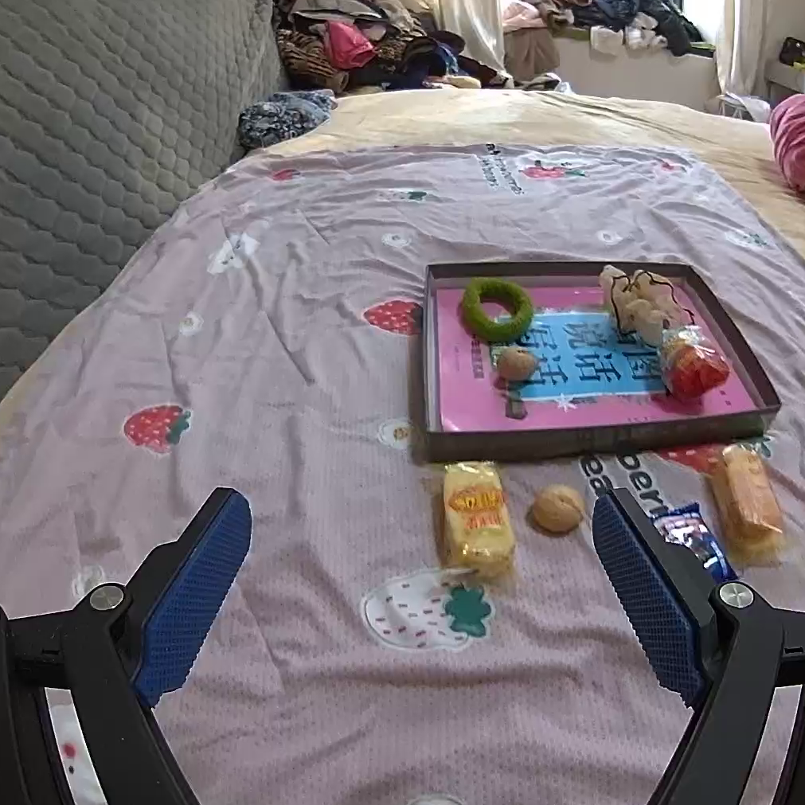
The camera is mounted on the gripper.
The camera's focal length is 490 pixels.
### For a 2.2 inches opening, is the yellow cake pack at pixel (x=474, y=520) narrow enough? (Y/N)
Y

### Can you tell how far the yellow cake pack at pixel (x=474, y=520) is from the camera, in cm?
I'd say 29.3 centimeters.

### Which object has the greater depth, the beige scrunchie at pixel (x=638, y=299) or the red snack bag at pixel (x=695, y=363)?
Probably the beige scrunchie.

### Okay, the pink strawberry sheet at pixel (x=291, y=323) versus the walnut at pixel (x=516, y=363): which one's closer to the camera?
Closer: the walnut

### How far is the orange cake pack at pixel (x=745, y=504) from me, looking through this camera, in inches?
About 10.8 inches from the camera.

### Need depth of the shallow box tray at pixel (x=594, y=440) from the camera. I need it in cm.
Looks like 35.3 centimeters.

